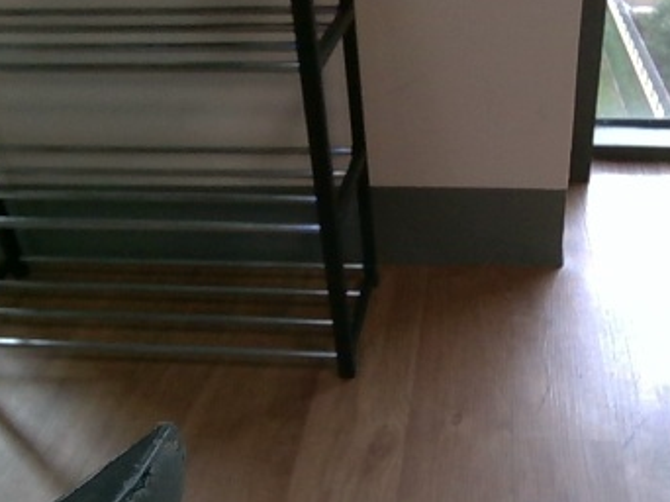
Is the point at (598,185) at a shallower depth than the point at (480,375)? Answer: No.
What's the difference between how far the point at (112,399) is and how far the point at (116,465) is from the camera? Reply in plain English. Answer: The depth gap between the point at (116,465) and the farther point at (112,399) is 31.6in.
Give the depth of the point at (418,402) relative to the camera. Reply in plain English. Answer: The point at (418,402) is at a depth of 32.8in.
